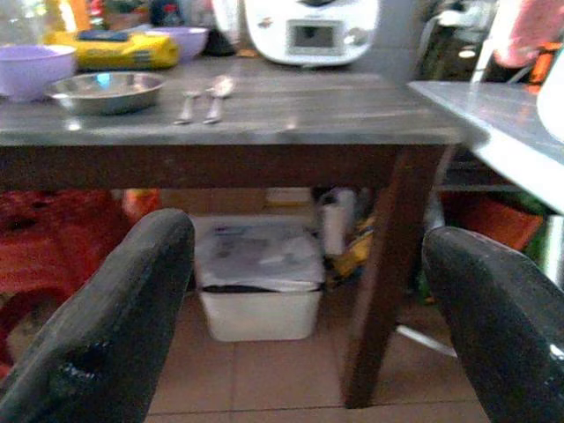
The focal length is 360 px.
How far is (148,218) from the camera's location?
0.090m

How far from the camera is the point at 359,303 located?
0.712m

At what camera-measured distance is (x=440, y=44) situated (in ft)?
2.957

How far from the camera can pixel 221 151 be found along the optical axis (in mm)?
471

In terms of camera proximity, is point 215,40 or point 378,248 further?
point 215,40

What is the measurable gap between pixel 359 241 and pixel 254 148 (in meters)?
0.553

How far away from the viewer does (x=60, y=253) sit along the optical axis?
0.686 m

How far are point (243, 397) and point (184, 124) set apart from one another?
0.714 m

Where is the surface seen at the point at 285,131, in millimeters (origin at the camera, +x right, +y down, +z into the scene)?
(0, -96, 440)

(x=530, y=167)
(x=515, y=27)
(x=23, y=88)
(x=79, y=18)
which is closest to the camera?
(x=530, y=167)

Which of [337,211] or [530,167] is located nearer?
[530,167]

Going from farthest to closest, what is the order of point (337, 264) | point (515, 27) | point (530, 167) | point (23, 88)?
1. point (337, 264)
2. point (515, 27)
3. point (23, 88)
4. point (530, 167)

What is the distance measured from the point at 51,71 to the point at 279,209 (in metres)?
0.675

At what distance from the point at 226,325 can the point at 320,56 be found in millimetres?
716

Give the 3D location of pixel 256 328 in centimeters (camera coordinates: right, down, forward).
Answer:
(-8.0, 32.6, 98.1)

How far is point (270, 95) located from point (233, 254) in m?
0.482

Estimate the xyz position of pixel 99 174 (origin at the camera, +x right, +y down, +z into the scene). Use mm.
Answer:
(-253, -47, 482)

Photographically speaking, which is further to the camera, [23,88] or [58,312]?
[23,88]

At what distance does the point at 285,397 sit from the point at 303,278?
30.0 cm

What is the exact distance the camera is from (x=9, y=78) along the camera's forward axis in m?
0.488

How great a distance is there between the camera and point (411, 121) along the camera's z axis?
1.580 feet

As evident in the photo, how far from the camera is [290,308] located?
93.0 cm

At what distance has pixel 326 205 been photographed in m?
1.001
